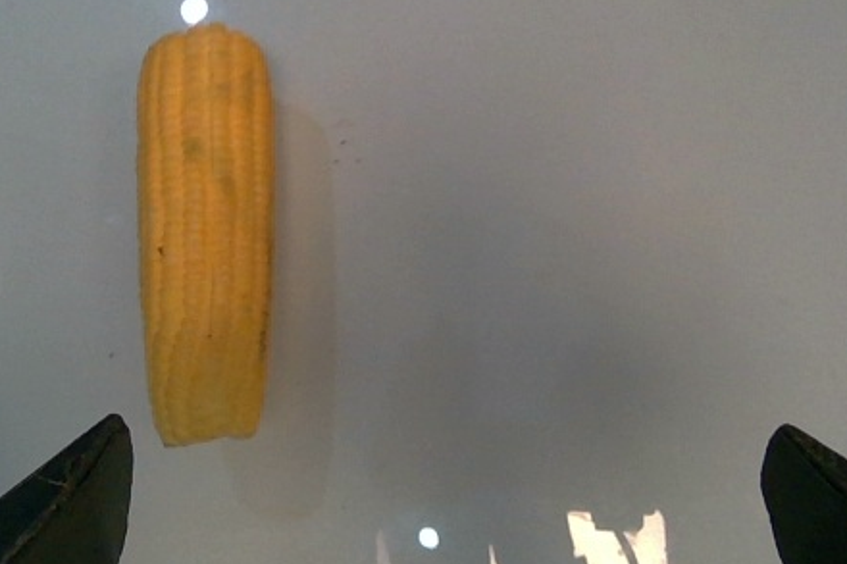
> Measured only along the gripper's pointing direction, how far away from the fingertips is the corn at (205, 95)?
198 millimetres
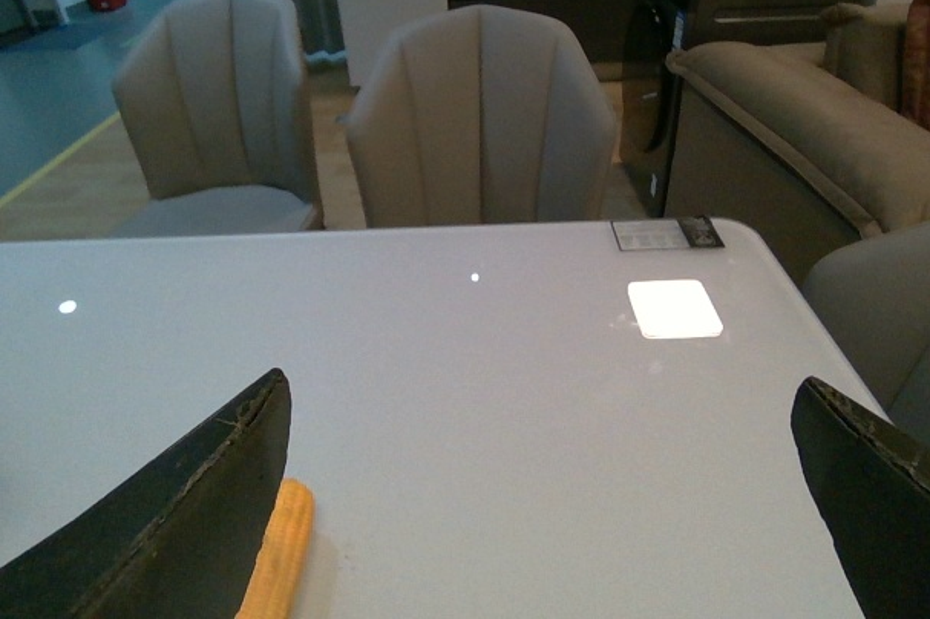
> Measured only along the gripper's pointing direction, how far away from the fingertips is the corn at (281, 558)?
168 millimetres
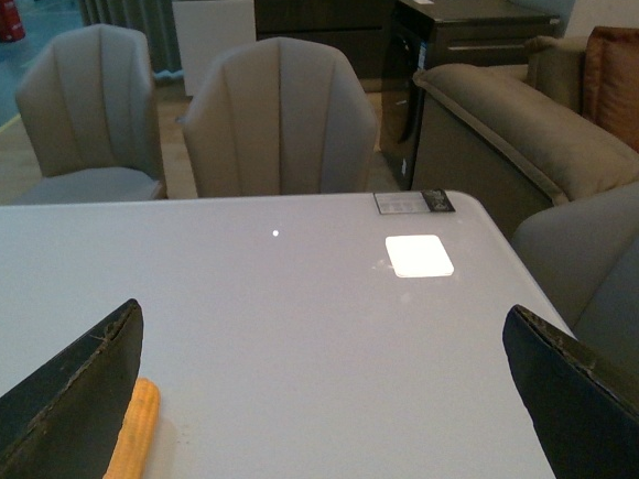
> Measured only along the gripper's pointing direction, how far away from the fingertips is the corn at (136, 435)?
168 millimetres
